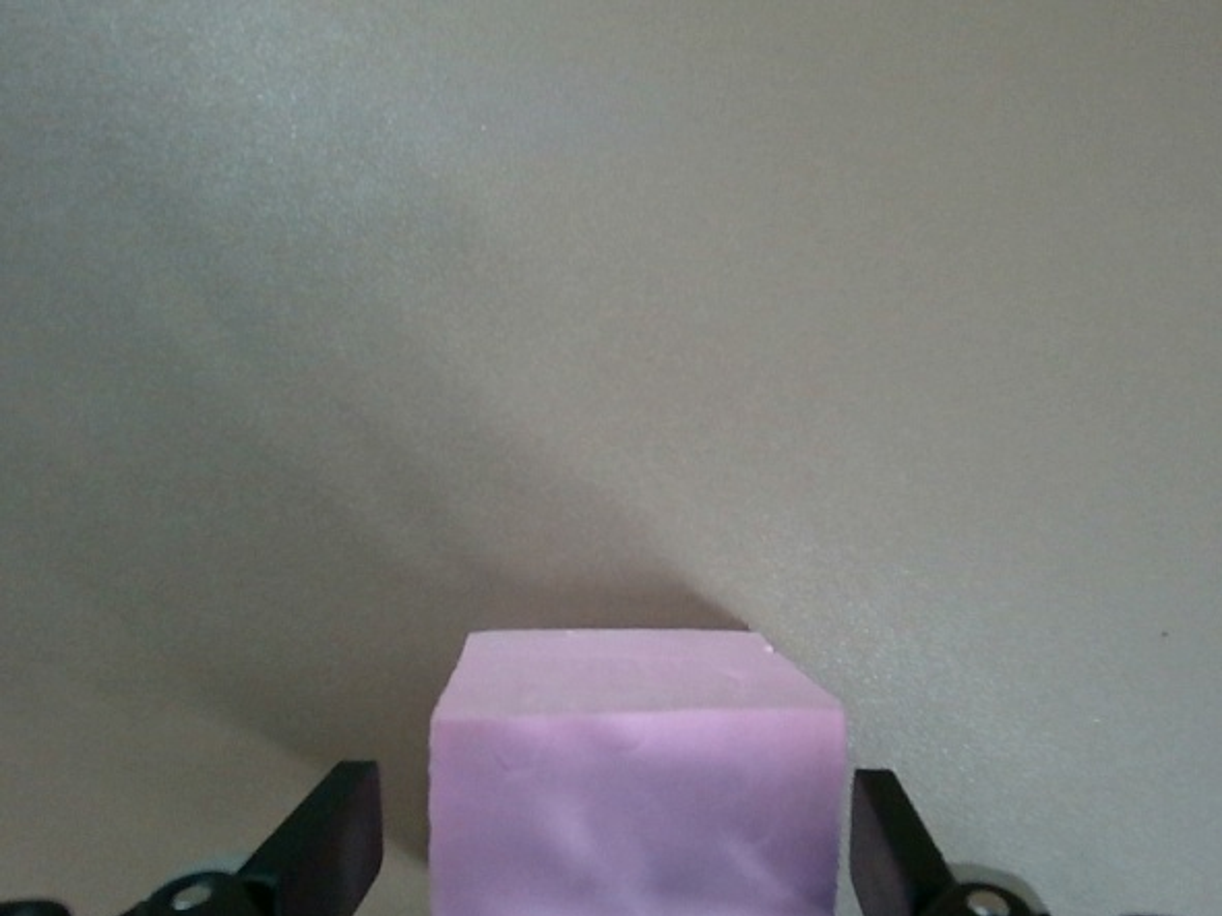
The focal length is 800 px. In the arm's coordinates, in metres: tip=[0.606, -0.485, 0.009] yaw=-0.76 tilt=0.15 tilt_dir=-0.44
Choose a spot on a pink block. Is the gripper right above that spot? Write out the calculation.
Pink block: pixel (637, 817)
Spot straight below the gripper: (617, 808)
Gap right in the picture: about -0.001 m
Gap up in the picture: about 0.020 m
Picture right, in the arm's axes = (cos(yaw), sin(yaw)) = (cos(-0.76), sin(-0.76)) = (0.725, -0.689)
Picture up, in the arm's axes = (-sin(yaw), cos(yaw)) = (0.689, 0.725)
Move = gap right * picture right + gap up * picture up = -0.001 * (0.725, -0.689) + 0.020 * (0.689, 0.725) = (0.013, 0.015) m
New position = tip + move = (0.606, -0.485) + (0.013, 0.015) = (0.619, -0.470) m
Length of the move = sqrt(0.013^2 + 0.015^2) = 0.01985 m
Lined up (within 0.02 m)? 0.01985 < 0.02, so yes
